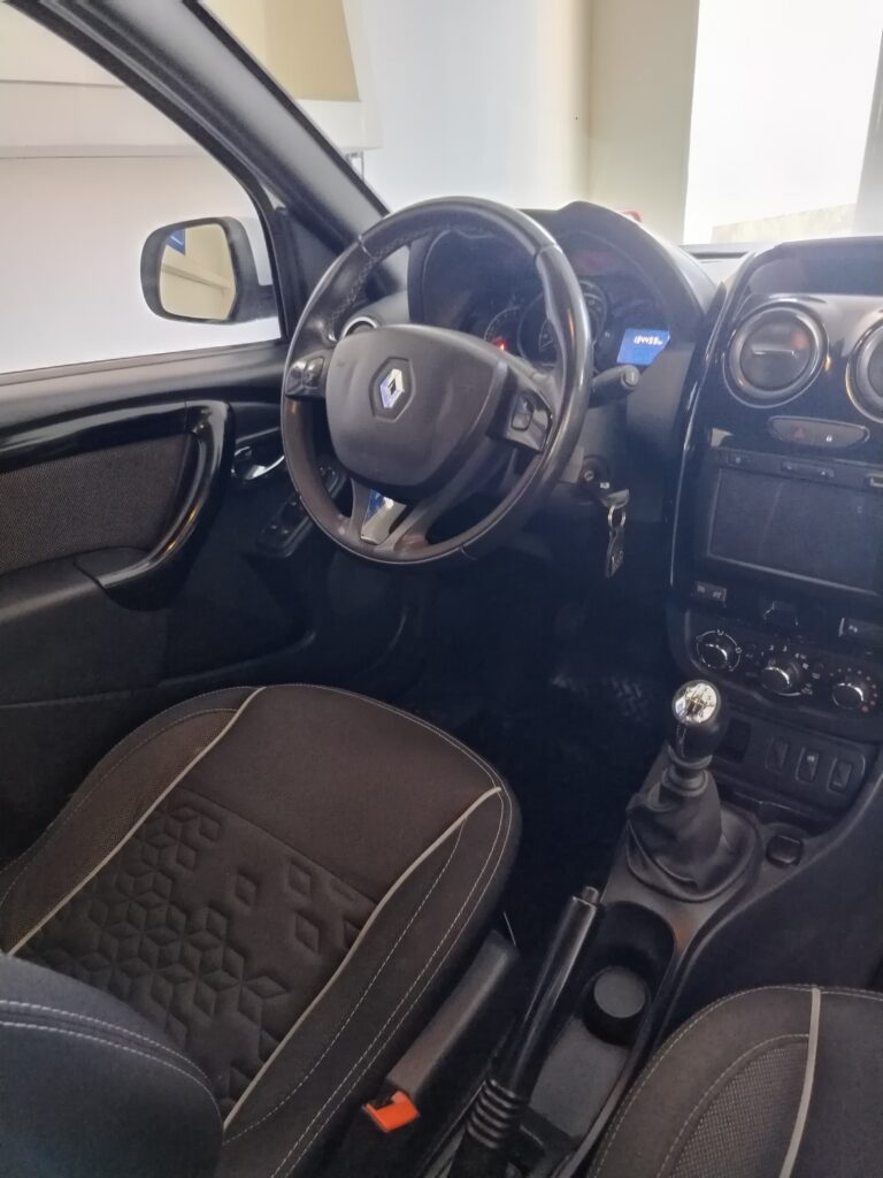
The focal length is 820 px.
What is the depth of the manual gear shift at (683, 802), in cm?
77.7
